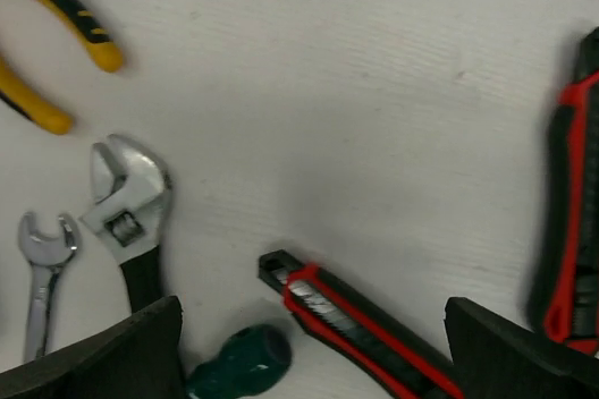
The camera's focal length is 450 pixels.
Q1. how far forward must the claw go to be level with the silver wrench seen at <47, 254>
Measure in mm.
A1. 72 millimeters more.

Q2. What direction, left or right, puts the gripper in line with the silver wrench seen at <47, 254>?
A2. Confirmed: left.

